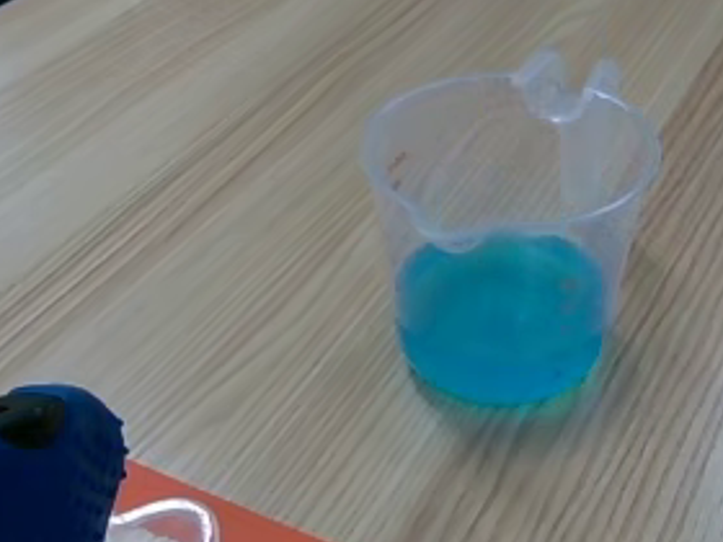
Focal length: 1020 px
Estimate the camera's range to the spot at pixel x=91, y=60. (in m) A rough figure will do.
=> ~0.58 m
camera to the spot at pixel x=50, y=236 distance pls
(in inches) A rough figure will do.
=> ~18 in
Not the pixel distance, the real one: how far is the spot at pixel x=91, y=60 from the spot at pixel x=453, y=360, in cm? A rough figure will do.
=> ~33 cm
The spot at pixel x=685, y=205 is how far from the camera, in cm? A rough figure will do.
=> ~44 cm
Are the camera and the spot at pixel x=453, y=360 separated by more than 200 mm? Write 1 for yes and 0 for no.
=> 1
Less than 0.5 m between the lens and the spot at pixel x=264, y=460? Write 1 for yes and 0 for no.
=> 1
